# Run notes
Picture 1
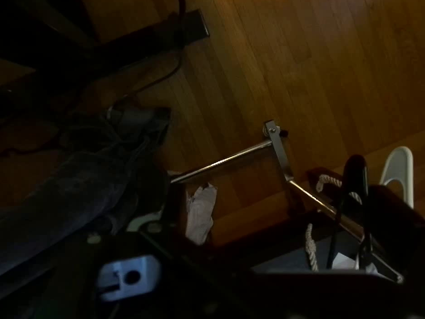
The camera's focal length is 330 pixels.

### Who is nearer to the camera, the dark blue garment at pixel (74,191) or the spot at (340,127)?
the dark blue garment at pixel (74,191)

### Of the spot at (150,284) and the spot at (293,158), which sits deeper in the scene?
the spot at (293,158)

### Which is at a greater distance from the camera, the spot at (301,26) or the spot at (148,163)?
the spot at (301,26)

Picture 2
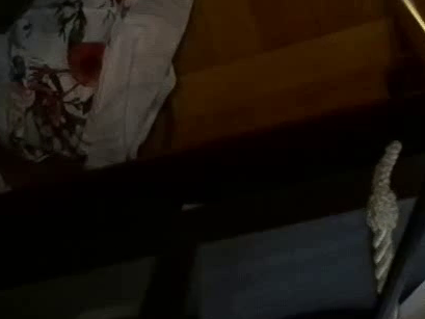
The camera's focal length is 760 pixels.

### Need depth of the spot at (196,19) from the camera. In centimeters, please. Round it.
89cm

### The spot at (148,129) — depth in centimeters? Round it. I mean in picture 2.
92cm

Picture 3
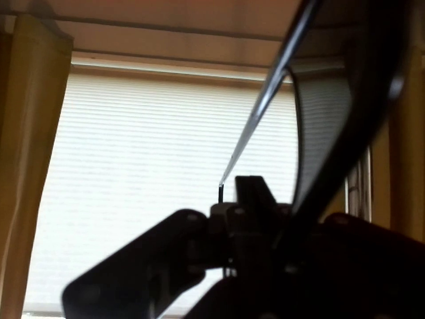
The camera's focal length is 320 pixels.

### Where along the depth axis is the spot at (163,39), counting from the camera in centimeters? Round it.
123cm

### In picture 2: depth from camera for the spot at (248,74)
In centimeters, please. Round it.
92cm

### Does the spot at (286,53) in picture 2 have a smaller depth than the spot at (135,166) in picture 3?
yes

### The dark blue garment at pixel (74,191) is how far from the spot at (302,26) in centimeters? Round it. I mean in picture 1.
86cm

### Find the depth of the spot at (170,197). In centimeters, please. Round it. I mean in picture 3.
115cm

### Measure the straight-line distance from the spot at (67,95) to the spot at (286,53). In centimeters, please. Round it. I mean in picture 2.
26cm

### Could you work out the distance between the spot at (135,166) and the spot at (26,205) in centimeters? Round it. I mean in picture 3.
37cm

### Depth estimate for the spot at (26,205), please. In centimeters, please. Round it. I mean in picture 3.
97cm

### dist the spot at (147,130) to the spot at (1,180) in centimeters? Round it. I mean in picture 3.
49cm

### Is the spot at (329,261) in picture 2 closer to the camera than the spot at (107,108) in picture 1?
yes

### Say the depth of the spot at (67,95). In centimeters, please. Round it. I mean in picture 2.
88cm

